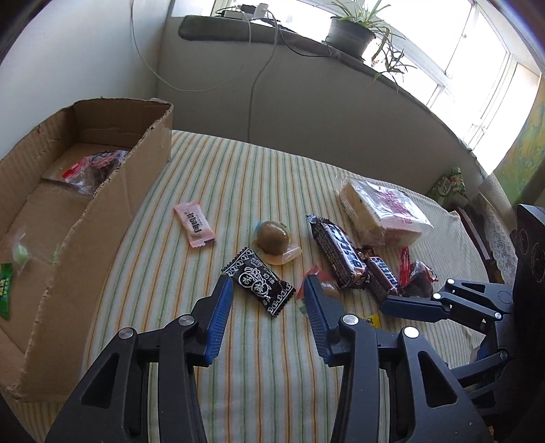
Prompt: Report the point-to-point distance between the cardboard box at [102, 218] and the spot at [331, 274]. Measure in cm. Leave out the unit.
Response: 18

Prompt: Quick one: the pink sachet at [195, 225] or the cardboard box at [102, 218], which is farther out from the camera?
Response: pink sachet

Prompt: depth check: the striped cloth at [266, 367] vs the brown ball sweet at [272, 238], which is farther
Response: brown ball sweet

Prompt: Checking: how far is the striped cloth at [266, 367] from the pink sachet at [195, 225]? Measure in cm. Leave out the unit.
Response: 12

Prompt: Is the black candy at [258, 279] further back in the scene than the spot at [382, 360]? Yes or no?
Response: Yes

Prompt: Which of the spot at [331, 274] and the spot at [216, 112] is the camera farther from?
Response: spot at [216, 112]

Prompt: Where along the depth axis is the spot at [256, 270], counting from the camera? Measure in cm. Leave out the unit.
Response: 15

